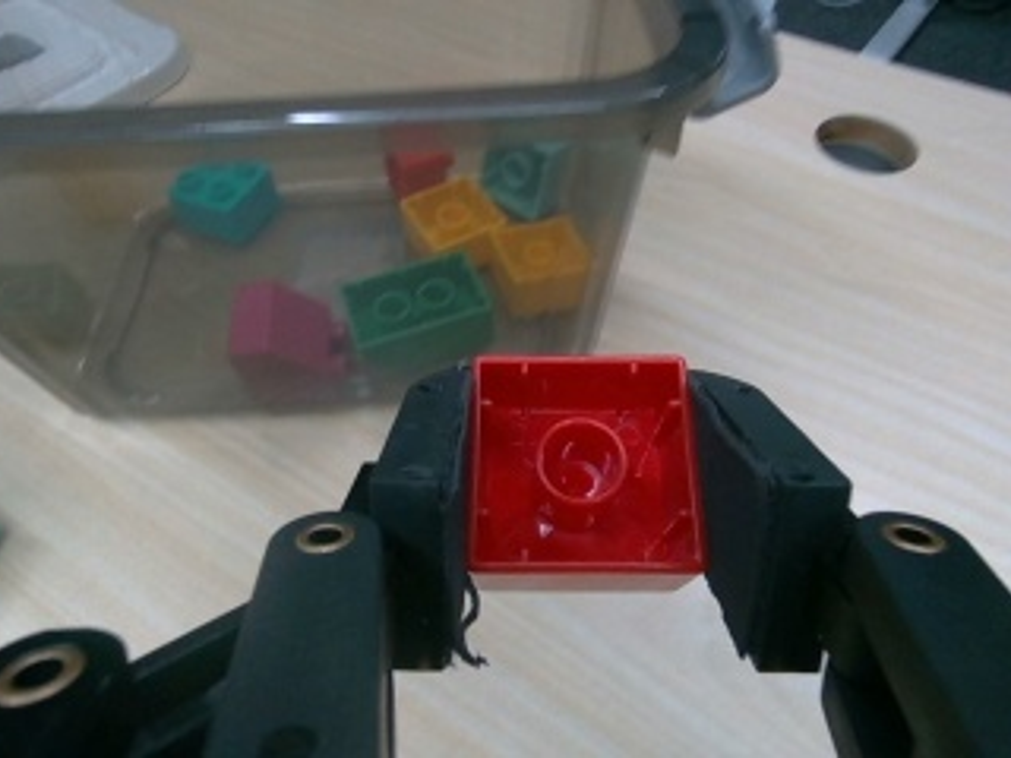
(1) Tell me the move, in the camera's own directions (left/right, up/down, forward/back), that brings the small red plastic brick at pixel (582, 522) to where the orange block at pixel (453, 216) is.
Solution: 2.5 cm to the left, then 6.0 cm up, then 7.9 cm forward
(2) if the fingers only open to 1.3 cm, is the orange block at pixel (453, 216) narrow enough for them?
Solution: No
